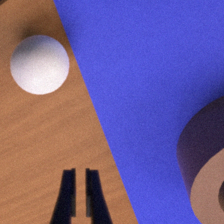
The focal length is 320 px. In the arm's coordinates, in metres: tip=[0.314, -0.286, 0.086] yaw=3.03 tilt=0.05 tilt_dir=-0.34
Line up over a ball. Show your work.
Ball: at (39, 64)
Going straight down, the gripper lands at: (87, 57)
Gap right in the image ≈ -0.029 m
Gap up in the image ≈ 0.012 m (measured in the arm's xy plane; from this camera angle, the point appears below the landing spot)
Image right, in the arm's axes = (cos(yaw), sin(yaw)) = (cos(3.03), sin(3.03)) = (-0.994, 0.111)
Image up, in the arm's axes = (-sin(yaw), cos(yaw)) = (-0.111, -0.994)
Move = gap right × image right + gap up × image up = -0.029 × (-0.994, 0.111) + 0.012 × (-0.111, -0.994) = (0.027, -0.015) m
Target = tip + move = (0.314, -0.286) + (0.027, -0.015) = (0.341, -0.301) m
Distance to move = √(0.027² + (-0.015)²) = 0.031 m
Lined up before the move (within 0.02 m)? 0.031 ≥ 0.02, so no
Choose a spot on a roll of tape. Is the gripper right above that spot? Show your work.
Roll of tape: at (223, 149)
Going straight down, the gripper lands at: (87, 57)
Gap right in the image ≈ 0.088 m
Gap up in the image ≈ -0.043 m
Image right, in the arm's axes = (cos(yaw), sin(yaw)) = (cos(3.03), sin(3.03)) = (-0.994, 0.111)
Image up, in the arm's axes = (-sin(yaw), cos(yaw)) = (-0.111, -0.994)
Move = gap right × image right + gap up × image up = 0.088 × (-0.994, 0.111) + (-0.043) × (-0.111, -0.994) = (-0.083, 0.053) m
Target = tip + move = (0.314, -0.286) + (-0.083, 0.053) = (0.231, -0.233) m
Distance to move = √((-0.083)² + 0.053²) = 0.098 m
Lined up (within 0.02 m)? 0.098 ≥ 0.02, so no
